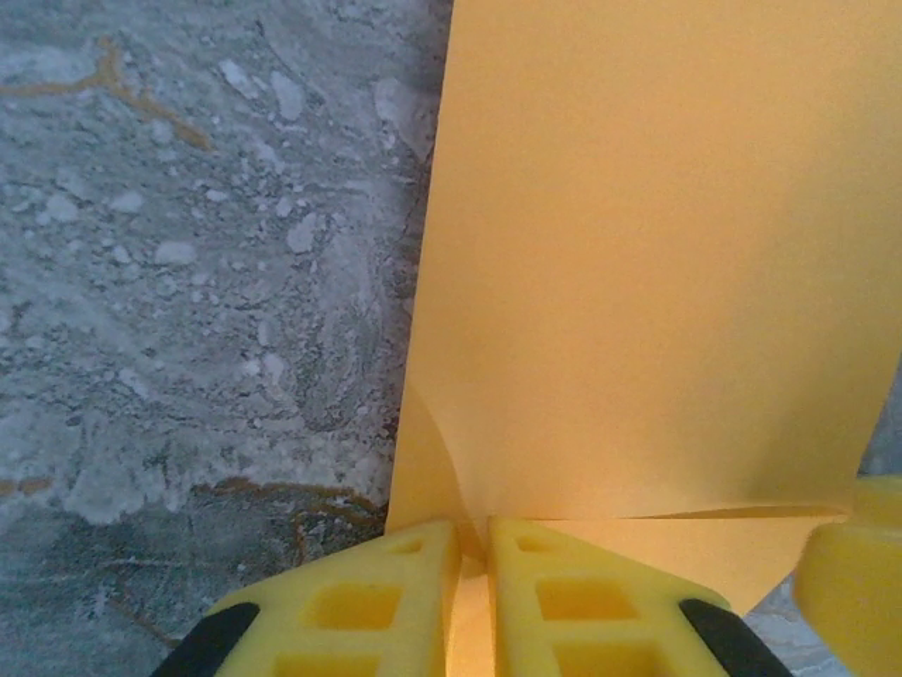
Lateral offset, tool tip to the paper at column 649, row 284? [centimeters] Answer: right 3.0
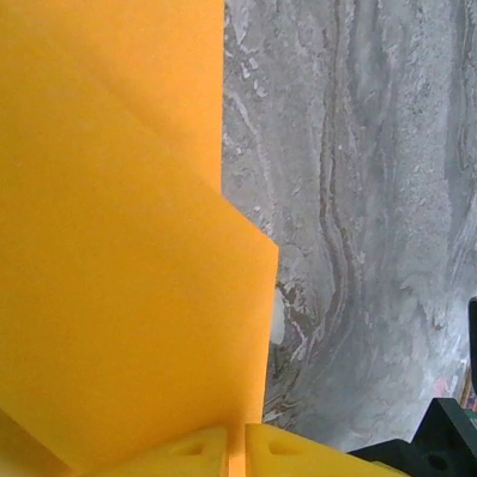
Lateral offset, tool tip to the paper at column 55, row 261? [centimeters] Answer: left 2.3
